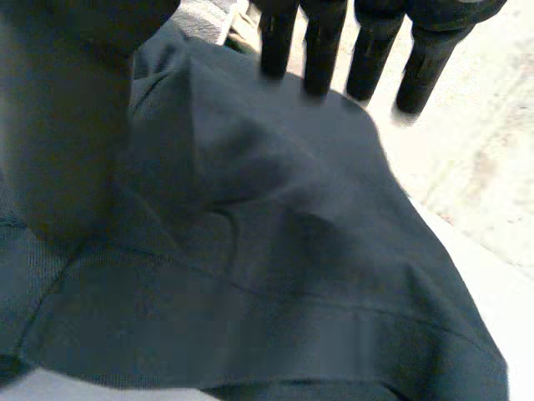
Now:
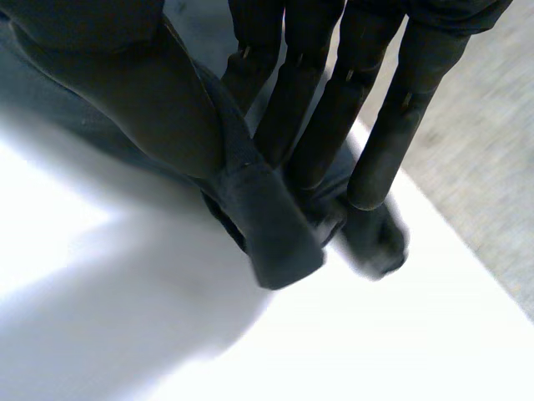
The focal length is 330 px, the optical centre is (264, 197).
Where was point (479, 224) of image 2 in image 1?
out of view
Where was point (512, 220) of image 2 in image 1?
out of view
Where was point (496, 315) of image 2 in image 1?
out of view
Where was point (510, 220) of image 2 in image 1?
out of view
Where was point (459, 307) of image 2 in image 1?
out of view
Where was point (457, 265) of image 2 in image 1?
out of view
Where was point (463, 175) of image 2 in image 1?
out of view
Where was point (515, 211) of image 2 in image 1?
out of view
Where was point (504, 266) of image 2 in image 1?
out of view
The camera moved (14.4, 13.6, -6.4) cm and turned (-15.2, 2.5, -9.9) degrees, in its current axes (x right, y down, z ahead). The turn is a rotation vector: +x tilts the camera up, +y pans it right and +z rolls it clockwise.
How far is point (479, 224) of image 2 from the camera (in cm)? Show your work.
Match in image 1: out of view, so can't triangulate
Depth by eye ≈ 53.3 cm
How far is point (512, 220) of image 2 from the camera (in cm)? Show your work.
Match in image 1: out of view, so can't triangulate
Depth by eye ≈ 50.6 cm
